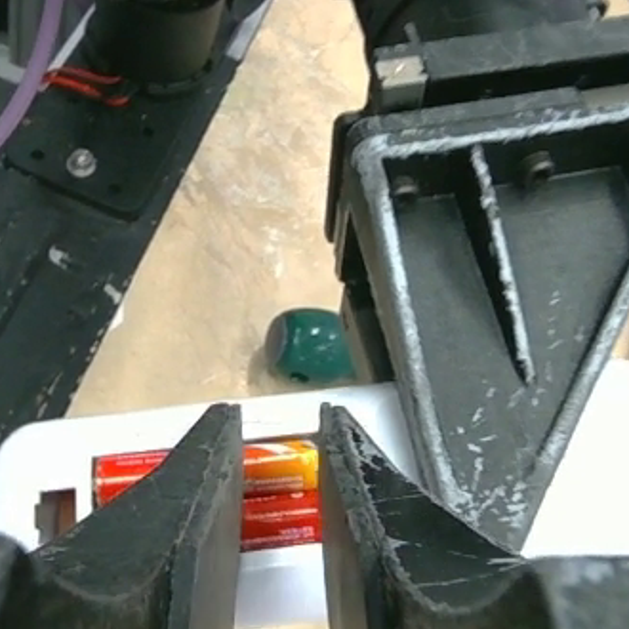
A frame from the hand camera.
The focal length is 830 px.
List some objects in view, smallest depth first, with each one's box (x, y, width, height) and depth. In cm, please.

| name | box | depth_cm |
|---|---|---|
| red battery | [242, 490, 78, 63] | 15.2 |
| red battery | [93, 438, 225, 69] | 15.4 |

